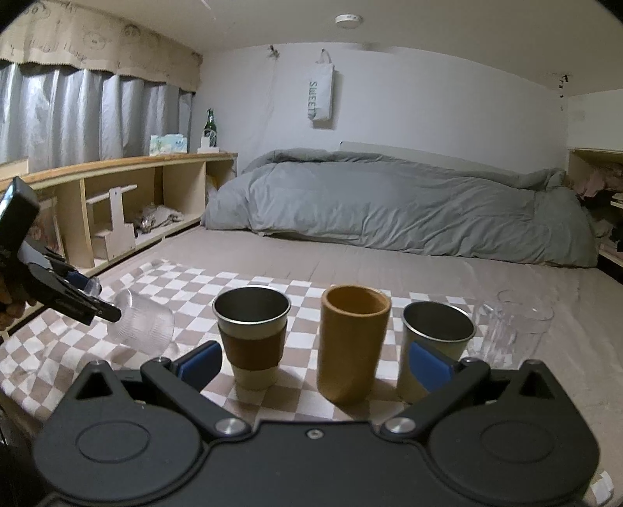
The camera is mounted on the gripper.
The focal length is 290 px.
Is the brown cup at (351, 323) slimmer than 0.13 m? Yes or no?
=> Yes
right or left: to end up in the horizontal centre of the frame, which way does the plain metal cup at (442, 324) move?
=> Left
